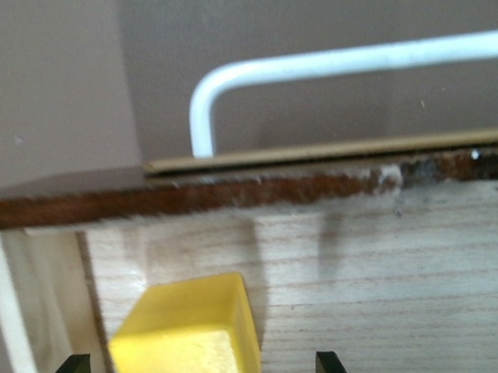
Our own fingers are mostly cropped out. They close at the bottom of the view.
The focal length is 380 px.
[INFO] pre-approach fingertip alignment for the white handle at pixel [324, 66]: 3 inches right, 6 inches up
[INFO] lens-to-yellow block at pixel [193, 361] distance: 5 inches
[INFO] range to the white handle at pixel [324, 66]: 10 inches
